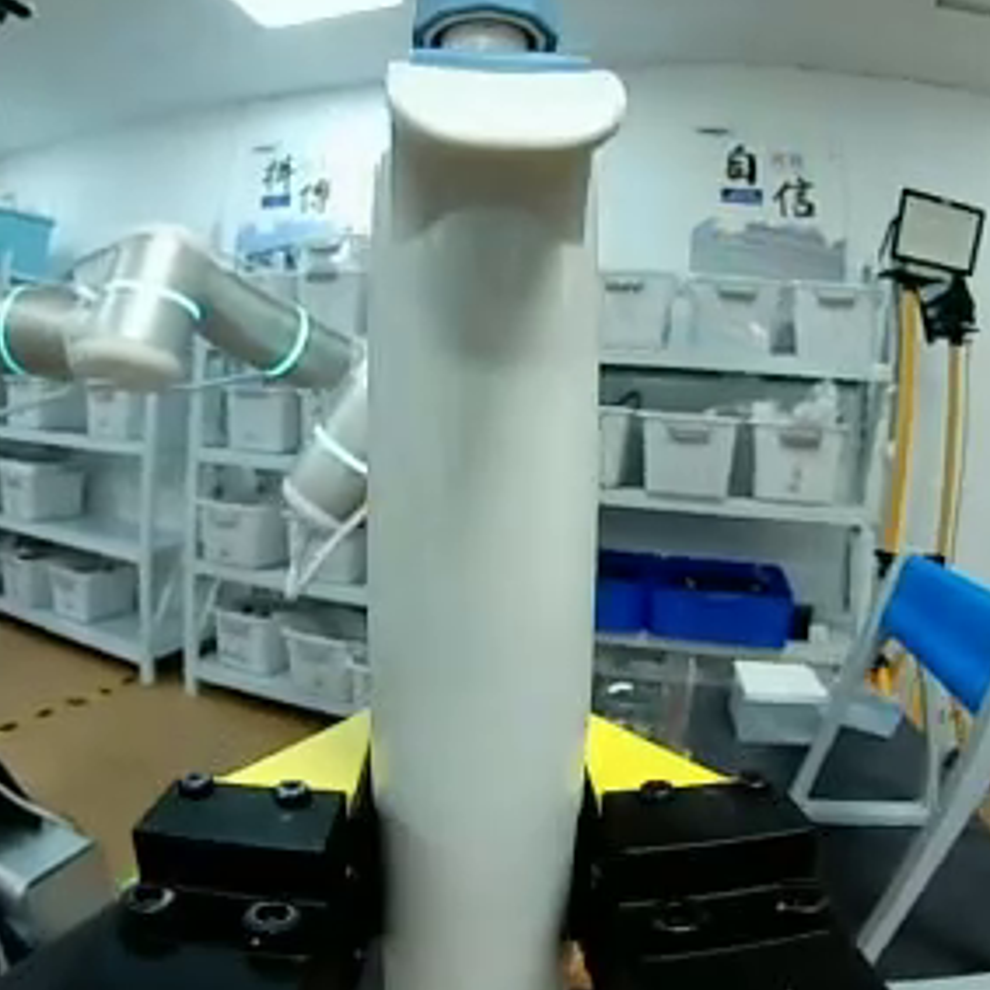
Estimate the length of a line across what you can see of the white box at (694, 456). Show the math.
Actual span ≈ 25.1 cm
Opposite edges: (645, 456), (732, 456)
Span in pixels = 732 - 645 = 87 px
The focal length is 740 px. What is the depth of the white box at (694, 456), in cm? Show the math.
Depth = focal length × actual span / span in pixels = 740 × 25.1 / 87 = 213.5 cm
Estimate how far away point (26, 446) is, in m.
3.300
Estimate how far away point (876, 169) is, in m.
2.397
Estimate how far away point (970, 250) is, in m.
1.680
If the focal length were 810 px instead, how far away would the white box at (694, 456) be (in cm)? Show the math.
Depth = focal length × actual span / span in pixels = 810 × 25.1 / 87 = 233.7 cm
